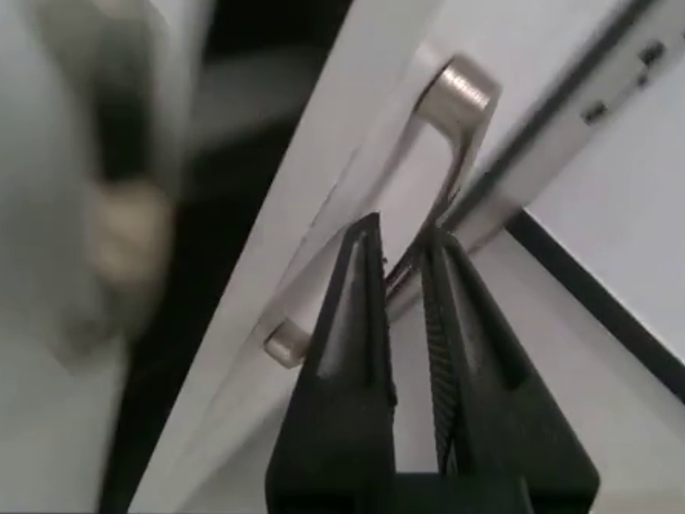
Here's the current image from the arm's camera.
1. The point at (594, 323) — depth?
~9.6 inches
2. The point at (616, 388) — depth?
~10.4 inches
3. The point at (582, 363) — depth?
~10.2 inches
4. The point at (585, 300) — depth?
~9.3 inches
